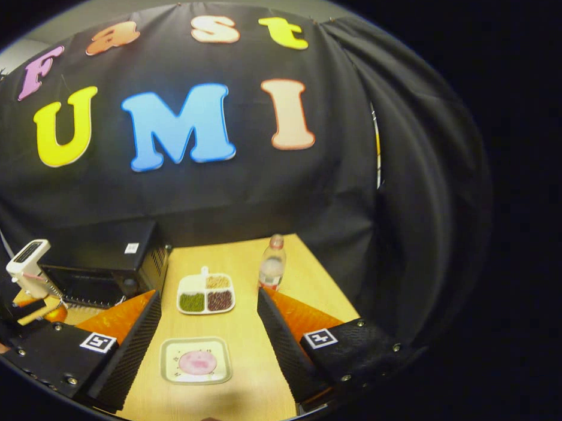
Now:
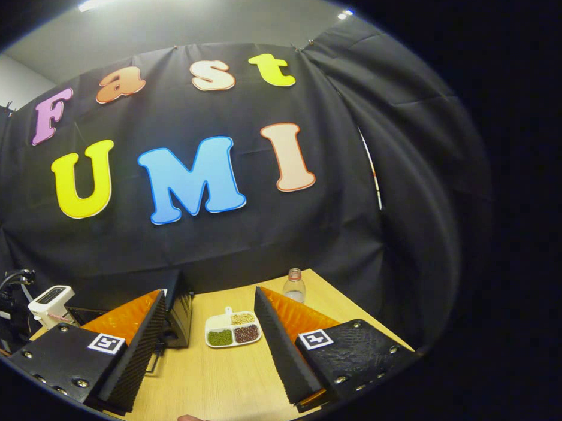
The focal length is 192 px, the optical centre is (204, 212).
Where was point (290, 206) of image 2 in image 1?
[283, 165]
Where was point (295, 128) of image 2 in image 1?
[300, 87]
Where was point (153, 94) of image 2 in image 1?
[147, 44]
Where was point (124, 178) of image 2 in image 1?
[105, 123]
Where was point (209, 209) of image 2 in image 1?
[194, 158]
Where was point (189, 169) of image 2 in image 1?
[177, 114]
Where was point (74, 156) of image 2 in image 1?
[57, 104]
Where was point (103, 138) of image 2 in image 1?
[88, 85]
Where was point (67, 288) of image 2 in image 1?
[44, 242]
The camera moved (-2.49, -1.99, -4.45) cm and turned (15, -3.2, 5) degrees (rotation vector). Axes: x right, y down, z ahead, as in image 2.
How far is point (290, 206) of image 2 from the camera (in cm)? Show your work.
Same point in image 1: (283, 165)
Lens distortion: too large to triangulate
Depth ≈ 61.4 cm
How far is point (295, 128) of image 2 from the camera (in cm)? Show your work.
Same point in image 1: (300, 87)
Lens distortion: too large to triangulate
Depth ≈ 56.9 cm
